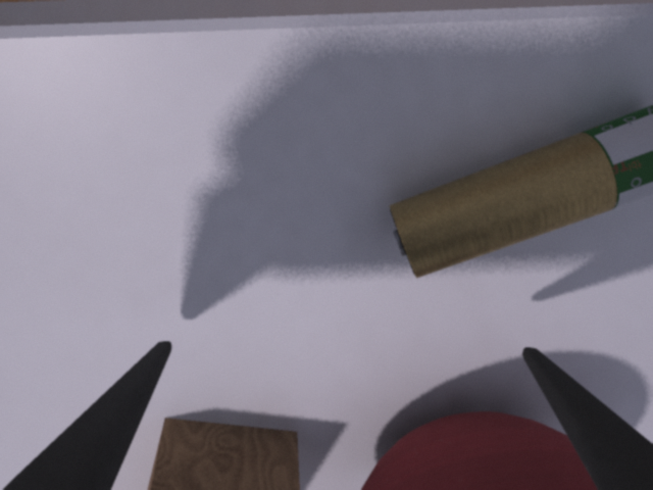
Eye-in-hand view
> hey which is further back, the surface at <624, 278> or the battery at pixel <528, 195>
The surface at <624, 278>
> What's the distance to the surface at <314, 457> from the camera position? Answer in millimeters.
212 millimeters
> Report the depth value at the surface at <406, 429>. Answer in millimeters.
204 millimeters
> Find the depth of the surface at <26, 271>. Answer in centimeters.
13.4 centimeters
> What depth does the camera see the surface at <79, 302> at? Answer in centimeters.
14.3 centimeters
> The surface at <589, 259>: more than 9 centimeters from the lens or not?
Yes
